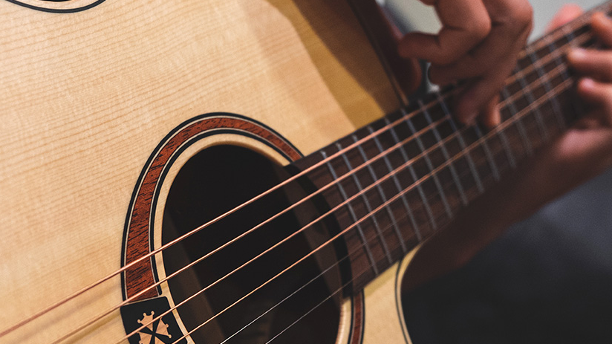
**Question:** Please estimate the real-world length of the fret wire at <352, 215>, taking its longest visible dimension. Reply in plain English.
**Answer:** My estimate is 5 centimeters.

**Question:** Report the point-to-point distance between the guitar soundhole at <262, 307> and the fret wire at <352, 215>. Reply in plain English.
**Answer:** Somewhere around 5 centimeters.

